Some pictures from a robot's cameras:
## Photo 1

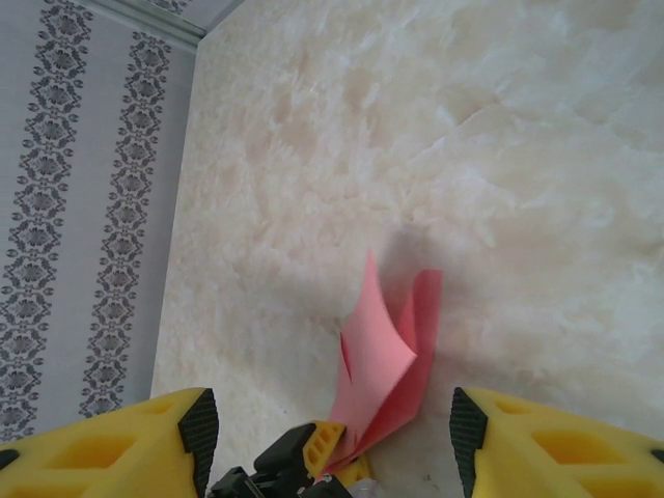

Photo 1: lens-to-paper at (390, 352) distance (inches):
10.4
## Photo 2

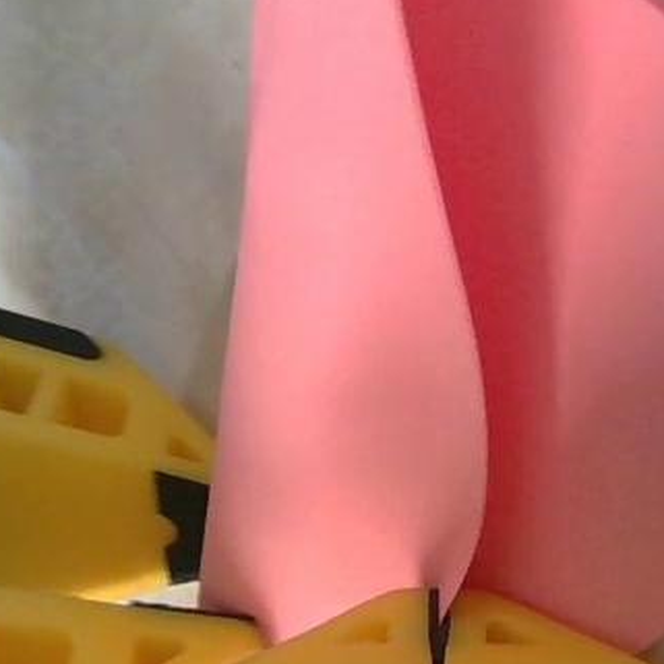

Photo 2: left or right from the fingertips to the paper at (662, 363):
right
